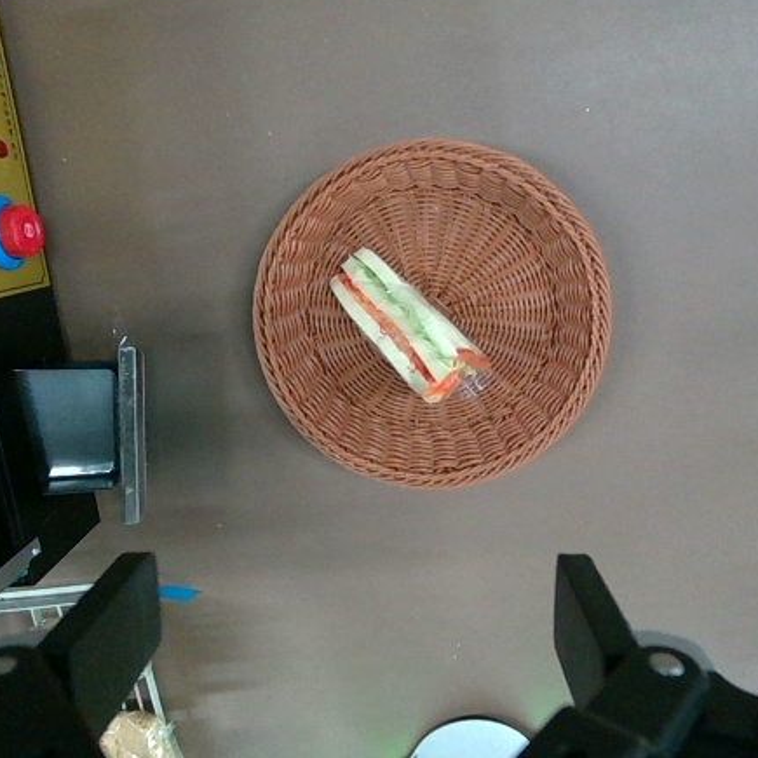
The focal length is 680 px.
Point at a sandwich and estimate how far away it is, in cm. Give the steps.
Position in the image: (408, 328)
Opposite edges: (382, 355), (432, 305)
Apparent size = √((432 - 382)² + (355 - 305)²) = 71 px
Real size ≈ 5.3 cm
Distance from the camera = focal length × real size / apparent size = 680 × 5.3 / 71 = 50.8 cm
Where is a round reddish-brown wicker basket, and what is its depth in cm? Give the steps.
Position in the image: (530, 270)
Opposite edges: (253, 314), (610, 314)
Apparent size = 610 - 253 = 357 px
Real size ≈ 29.3 cm
Distance from the camera = focal length × real size / apparent size = 680 × 29.3 / 357 = 55.8 cm
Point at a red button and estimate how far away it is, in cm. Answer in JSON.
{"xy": [0, 229], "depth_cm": 51.4}
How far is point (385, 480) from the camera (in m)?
0.597
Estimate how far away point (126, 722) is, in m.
0.709
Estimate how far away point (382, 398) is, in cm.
61.9
